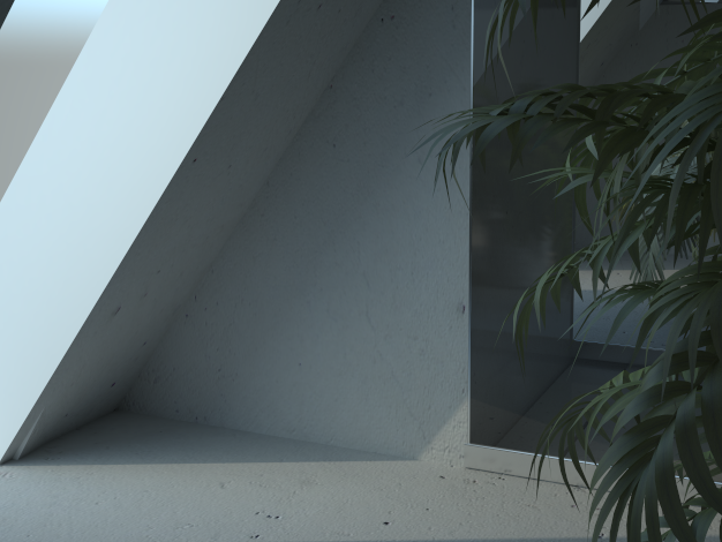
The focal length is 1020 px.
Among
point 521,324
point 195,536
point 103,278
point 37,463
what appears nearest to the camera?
point 521,324

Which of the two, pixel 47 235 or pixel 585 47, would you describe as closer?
pixel 585 47

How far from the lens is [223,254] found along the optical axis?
102 inches

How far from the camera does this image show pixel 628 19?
81.7 inches

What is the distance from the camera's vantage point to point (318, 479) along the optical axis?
2359 mm

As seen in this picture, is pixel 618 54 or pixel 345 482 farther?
pixel 345 482

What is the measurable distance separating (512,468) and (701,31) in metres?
1.48

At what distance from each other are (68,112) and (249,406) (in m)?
0.90

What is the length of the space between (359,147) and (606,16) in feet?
2.09

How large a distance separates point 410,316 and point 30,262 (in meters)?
0.87

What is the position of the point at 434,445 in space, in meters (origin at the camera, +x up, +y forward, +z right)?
(-0.41, 2.44, 0.17)

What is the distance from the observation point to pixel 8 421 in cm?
241

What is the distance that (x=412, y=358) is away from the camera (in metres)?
2.43

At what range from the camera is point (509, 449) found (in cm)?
236

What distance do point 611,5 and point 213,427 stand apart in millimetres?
1453

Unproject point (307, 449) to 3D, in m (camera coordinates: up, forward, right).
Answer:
(-0.44, 2.54, -0.13)

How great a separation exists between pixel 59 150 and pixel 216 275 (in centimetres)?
57

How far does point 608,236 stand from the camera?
994 millimetres

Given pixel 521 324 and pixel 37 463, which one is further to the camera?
pixel 37 463

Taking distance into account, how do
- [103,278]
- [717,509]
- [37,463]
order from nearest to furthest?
[717,509] → [103,278] → [37,463]

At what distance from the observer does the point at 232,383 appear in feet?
8.73

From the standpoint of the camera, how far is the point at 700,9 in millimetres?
2013

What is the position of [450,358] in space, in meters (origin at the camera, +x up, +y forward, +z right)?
(-0.20, 2.38, 0.21)
